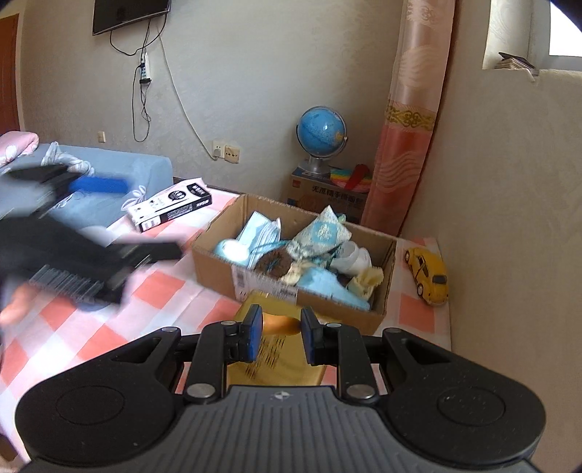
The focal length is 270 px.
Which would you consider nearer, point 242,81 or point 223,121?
point 242,81

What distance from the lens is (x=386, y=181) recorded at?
776mm

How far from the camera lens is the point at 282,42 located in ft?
3.15

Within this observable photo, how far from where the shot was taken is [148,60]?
1.16 m

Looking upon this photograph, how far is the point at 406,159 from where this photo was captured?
724 millimetres

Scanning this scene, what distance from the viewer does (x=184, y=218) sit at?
462 millimetres

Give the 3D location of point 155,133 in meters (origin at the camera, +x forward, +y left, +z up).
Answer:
(1.443, 0.780, 0.721)

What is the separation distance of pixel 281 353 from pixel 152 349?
152mm

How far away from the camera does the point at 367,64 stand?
2.982ft

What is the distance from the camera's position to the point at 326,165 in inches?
47.05

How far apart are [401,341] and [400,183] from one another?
80.4cm

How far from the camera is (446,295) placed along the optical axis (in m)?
0.34

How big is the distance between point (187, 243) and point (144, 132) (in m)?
1.47

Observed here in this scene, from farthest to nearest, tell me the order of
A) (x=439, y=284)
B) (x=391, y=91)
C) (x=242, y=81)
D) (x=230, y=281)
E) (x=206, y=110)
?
1. (x=206, y=110)
2. (x=242, y=81)
3. (x=391, y=91)
4. (x=439, y=284)
5. (x=230, y=281)

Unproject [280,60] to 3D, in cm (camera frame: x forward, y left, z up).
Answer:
(101.6, 0.2, 85.5)

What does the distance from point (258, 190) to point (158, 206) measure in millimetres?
1035

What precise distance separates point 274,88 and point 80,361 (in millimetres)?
1253

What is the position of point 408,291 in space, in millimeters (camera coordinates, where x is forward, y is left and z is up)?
(365, -186, -62)

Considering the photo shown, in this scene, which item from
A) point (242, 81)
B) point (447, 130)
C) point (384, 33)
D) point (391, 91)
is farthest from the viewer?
point (242, 81)

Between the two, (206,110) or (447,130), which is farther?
(206,110)

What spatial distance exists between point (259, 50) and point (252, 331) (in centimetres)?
131.7

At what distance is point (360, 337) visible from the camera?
8.9 centimetres

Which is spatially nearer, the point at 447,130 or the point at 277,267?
the point at 277,267
